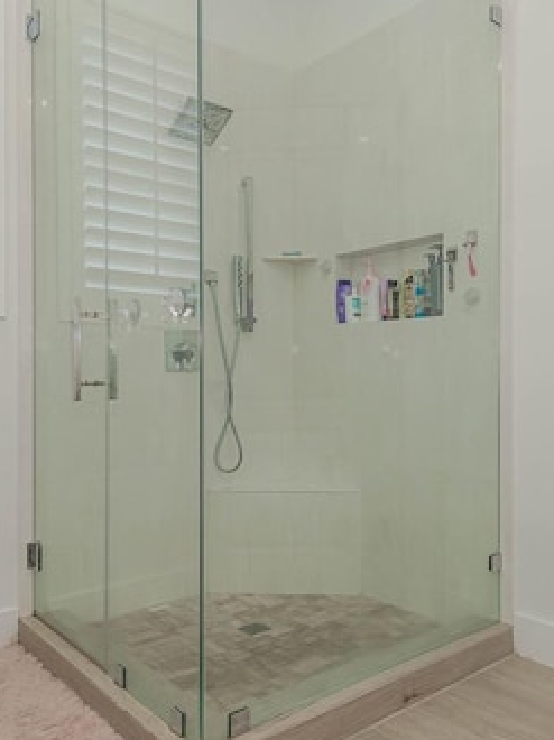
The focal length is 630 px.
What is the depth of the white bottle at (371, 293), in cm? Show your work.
Edges: (370, 257), (371, 322)
Real span ~ 25.1 cm
Span in pixels = sqrt((371 - 370)**2 + (322 - 257)**2) = 65 px
Distance from the camera = focal length * real span / span in pixels = 630 * 25.1 / 65 = 243.3 cm
